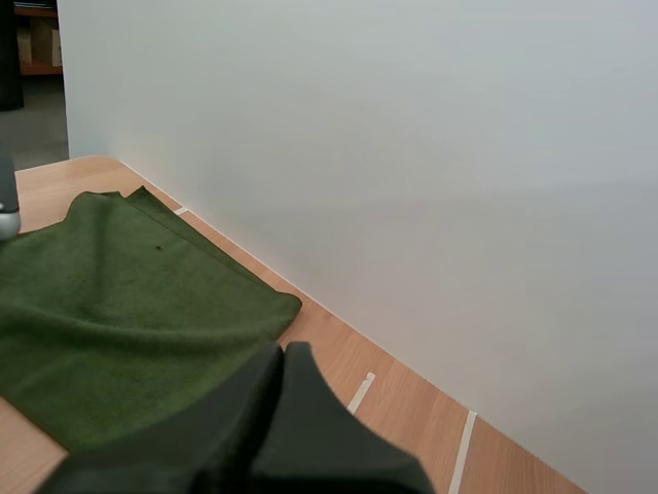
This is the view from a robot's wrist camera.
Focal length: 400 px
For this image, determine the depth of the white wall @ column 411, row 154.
about 50.4 cm

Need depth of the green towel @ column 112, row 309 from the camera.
about 52.5 cm

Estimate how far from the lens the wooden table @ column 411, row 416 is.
about 57.7 cm

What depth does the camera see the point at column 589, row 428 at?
about 54.4 cm

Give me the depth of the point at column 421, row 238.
about 54.7 cm

